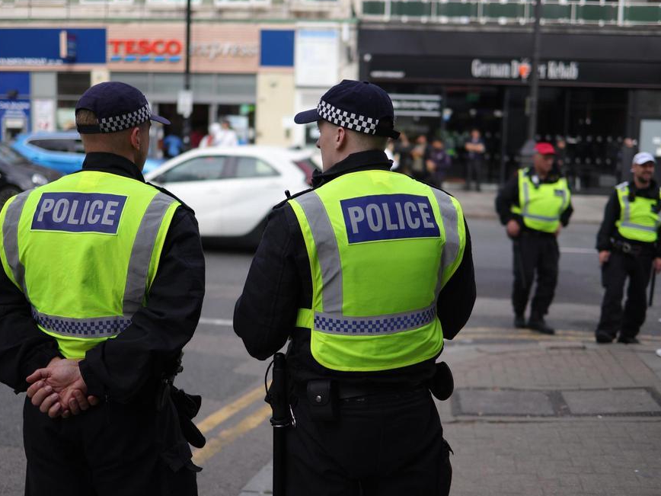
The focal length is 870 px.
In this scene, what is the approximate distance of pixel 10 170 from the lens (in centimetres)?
1719

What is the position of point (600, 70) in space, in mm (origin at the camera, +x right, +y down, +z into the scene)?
(7957, -5230, 25648)

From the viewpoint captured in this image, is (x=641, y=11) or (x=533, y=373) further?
(x=641, y=11)

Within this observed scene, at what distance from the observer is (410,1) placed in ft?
86.1

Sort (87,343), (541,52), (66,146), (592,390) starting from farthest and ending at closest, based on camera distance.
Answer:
1. (541,52)
2. (66,146)
3. (592,390)
4. (87,343)

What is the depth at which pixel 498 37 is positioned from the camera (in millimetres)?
25841

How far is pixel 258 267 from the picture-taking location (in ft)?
9.43

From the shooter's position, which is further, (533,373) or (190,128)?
(190,128)

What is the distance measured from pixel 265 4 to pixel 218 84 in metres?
2.82

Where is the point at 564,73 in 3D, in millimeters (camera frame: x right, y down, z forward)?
(6907, -5143, 25672)

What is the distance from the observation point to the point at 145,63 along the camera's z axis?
2751cm

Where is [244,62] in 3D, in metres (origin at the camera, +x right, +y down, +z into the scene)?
(-2.65, -5.74, 26.96)

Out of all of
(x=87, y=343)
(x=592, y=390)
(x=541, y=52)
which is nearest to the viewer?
(x=87, y=343)

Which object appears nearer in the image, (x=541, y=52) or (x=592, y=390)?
(x=592, y=390)

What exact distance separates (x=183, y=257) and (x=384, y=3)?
24694mm

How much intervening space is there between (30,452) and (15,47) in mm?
28059

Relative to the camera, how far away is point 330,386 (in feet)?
9.22

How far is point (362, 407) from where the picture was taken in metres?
2.84

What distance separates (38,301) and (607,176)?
25.0 meters

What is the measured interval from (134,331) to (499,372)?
456 cm

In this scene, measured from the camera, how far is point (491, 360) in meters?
7.30

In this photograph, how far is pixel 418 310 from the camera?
117 inches

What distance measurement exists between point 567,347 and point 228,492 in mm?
3927
